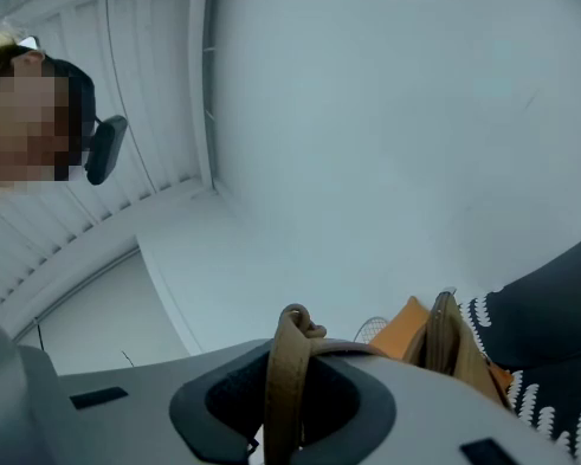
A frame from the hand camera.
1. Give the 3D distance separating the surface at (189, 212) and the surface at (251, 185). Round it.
3 feet
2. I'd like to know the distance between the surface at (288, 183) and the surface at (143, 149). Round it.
5 feet
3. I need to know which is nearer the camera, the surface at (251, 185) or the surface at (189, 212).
the surface at (251, 185)
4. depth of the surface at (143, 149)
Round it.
4 feet
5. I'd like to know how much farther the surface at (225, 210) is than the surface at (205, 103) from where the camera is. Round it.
2 feet
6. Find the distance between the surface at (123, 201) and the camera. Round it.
5 feet
